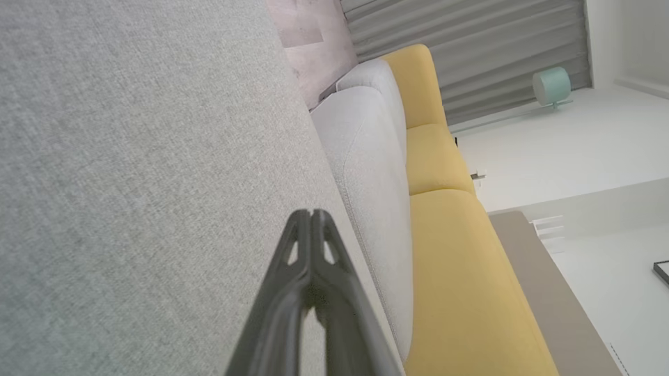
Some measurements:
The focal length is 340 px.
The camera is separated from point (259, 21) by 13 inches.
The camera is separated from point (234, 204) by 8 inches.
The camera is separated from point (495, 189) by 86 inches.
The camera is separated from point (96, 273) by 5 inches.
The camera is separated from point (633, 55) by 121 inches.
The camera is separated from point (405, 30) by 134 inches.
